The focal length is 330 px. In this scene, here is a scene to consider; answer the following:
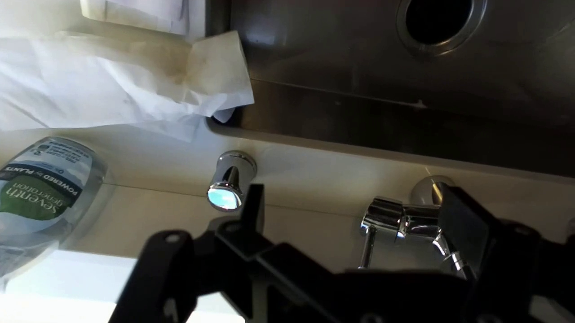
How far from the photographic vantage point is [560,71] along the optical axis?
0.495 metres

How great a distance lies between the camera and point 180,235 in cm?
10.9

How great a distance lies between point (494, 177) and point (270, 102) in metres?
0.297

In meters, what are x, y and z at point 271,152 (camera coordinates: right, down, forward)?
(-0.021, -0.012, 0.380)

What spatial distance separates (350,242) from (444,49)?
313mm

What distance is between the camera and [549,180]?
0.404m

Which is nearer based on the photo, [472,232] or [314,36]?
[472,232]

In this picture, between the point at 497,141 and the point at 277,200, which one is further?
the point at 497,141

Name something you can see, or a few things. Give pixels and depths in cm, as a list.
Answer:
- sink [332, 54]: 48.3 cm
- slim chrome faucet lever [368, 246]: 32.5 cm

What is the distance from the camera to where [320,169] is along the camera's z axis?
394 millimetres

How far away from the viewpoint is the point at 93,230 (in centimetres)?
35.5

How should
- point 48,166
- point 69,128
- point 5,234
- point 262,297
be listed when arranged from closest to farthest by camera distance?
point 262,297 → point 5,234 → point 48,166 → point 69,128

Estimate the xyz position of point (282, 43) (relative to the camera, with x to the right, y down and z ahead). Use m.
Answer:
(-0.011, -0.172, 0.475)

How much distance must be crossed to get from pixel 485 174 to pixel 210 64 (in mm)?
337

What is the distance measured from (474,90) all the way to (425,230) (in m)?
0.290

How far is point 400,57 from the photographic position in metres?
0.487

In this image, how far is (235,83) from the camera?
0.290 metres

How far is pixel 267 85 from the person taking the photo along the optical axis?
49.6 centimetres
